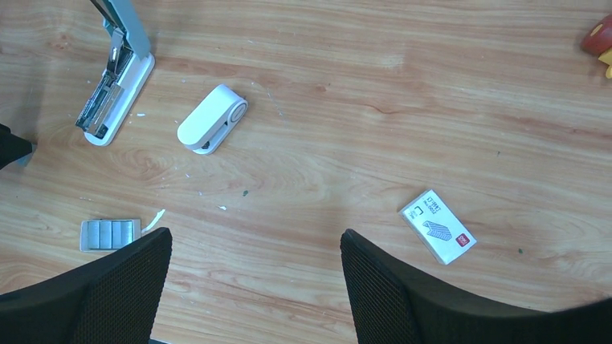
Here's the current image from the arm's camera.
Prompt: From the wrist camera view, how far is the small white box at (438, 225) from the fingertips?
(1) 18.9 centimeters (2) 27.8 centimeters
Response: 1

